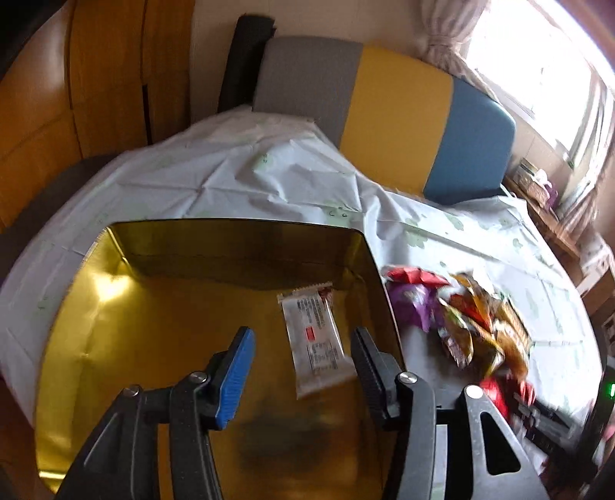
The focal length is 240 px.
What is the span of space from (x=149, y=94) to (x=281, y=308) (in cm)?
113.1

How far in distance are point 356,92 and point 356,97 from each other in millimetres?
19

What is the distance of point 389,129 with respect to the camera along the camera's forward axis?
0.720 meters

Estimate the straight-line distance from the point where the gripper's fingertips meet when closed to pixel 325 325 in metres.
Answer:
0.054

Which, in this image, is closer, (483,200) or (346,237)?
(346,237)

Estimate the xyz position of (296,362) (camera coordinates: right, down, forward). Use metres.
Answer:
(-0.004, 0.069, 0.166)

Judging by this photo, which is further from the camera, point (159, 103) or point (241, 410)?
point (159, 103)

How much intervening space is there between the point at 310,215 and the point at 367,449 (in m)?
0.269

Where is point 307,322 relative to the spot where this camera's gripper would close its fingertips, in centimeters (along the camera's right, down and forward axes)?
(0.4, 0.8, 5.4)

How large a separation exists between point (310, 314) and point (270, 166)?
276 millimetres

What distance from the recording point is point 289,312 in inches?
7.58

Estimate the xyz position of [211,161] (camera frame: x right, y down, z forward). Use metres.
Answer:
(-0.159, -0.189, 0.367)

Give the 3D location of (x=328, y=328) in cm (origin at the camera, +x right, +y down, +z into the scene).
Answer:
(2.1, 4.6, 17.8)

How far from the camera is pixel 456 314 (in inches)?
7.72

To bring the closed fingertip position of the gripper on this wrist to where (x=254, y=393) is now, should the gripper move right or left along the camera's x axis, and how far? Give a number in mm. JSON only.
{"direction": "left", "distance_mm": 36}

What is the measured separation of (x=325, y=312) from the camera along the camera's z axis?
18.8cm

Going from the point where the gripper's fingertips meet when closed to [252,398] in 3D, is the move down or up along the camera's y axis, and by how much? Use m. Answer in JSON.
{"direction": "down", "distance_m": 0.063}

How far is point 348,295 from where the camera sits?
22.9cm

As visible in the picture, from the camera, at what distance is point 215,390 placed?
0.229 ft

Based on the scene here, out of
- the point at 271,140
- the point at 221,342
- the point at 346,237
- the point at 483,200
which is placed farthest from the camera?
the point at 483,200

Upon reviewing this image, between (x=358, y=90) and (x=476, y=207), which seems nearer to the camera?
(x=358, y=90)

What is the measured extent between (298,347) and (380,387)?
4.17 inches

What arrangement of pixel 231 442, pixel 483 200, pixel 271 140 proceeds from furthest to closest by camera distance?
1. pixel 483 200
2. pixel 271 140
3. pixel 231 442

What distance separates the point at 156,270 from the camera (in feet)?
0.714

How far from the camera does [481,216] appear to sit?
27.71 inches

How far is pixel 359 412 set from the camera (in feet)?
0.519

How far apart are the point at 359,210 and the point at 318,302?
18.5 centimetres
